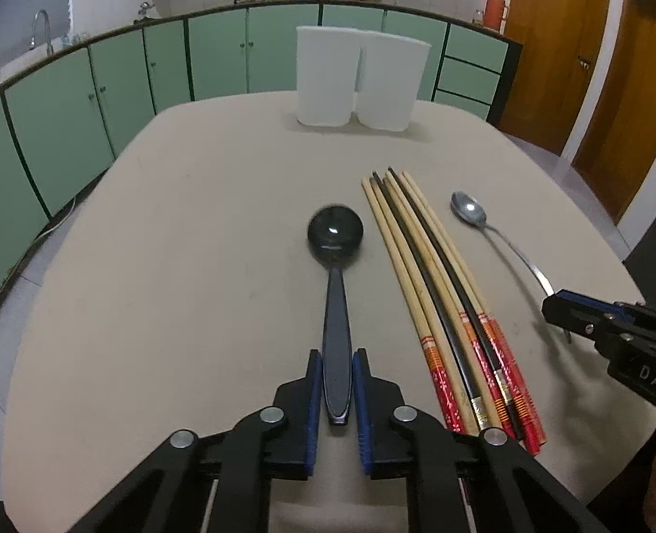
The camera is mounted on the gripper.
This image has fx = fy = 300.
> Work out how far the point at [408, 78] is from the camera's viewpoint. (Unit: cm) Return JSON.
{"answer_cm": 28.1}
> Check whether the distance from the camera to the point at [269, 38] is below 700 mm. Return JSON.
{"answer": false}
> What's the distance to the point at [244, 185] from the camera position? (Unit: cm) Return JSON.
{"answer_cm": 23.3}
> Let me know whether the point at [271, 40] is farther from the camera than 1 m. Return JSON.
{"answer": true}
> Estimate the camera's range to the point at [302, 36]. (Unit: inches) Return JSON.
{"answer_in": 9.3}
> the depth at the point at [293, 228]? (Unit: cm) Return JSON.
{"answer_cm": 20.1}
